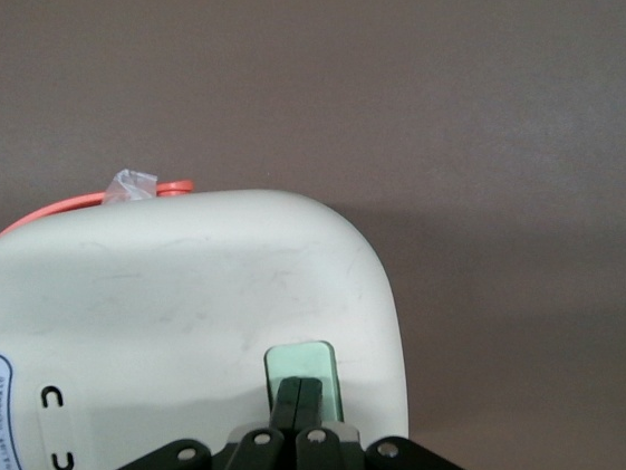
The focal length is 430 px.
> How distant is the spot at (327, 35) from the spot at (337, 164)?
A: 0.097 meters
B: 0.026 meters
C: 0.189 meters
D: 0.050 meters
A
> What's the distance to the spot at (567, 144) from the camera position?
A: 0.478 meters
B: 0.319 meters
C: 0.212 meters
B
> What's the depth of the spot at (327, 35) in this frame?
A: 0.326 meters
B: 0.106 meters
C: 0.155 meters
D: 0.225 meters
A
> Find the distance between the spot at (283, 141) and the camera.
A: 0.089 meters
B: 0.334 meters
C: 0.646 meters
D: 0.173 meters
B
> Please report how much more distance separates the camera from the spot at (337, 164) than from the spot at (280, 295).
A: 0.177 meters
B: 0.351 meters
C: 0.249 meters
A
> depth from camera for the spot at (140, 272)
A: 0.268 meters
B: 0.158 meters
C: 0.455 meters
B
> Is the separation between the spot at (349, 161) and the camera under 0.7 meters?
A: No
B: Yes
B
